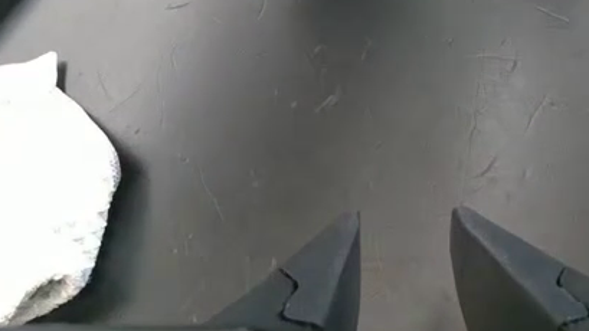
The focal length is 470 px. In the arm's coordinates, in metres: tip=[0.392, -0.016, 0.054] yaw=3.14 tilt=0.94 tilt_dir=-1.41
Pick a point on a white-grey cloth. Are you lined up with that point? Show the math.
White-grey cloth: at (10, 170)
Where the gripper would land, going straight down: (434, 299)
Error right in the image ~ -0.215 m
Error up in the image ~ 0.079 m
Image right, in the arm's axes = (cos(yaw), sin(yaw)) = (cos(3.14), sin(3.14)) = (-1.000, 0.002)
Image up, in the arm's axes = (-sin(yaw), cos(yaw)) = (-0.002, -1.000)
Move = error right * image right + error up * image up = -0.215 * (-1.000, 0.002) + 0.079 * (-0.002, -1.000) = (0.215, -0.079) m
New position = tip + move = (0.392, -0.016) + (0.215, -0.079) = (0.607, -0.095) m
Distance to move = sqrt(0.215**2 + (-0.079)**2) = 0.229 m
Lined up (within 0.02 m)? 0.229 >= 0.02, so no
